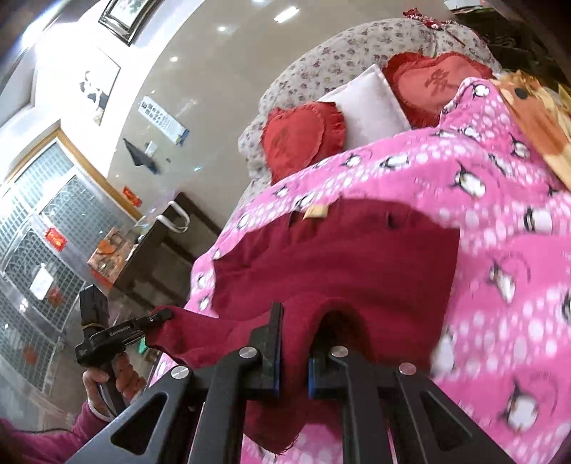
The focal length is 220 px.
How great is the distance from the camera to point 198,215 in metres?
1.898

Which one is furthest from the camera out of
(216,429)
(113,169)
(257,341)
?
(113,169)

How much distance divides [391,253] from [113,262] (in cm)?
229.6

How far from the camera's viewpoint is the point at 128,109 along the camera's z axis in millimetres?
1138

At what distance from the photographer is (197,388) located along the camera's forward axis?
0.064 metres

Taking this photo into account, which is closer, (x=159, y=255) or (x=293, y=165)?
(x=293, y=165)

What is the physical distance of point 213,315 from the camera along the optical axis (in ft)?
1.476

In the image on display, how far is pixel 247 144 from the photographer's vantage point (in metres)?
0.984

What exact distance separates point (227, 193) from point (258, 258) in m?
1.457

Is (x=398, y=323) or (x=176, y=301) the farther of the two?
(x=176, y=301)

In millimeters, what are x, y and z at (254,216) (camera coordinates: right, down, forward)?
(-76, -87, 509)

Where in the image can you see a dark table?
(160, 250)

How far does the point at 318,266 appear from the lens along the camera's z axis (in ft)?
0.920

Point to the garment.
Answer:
[342, 260]

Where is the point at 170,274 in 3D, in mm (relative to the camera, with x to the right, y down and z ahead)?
(-1361, 249, 2311)

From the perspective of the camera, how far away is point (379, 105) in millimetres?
566

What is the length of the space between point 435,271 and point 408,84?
744 mm

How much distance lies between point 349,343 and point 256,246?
1.079ft

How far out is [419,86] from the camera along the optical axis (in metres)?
0.473
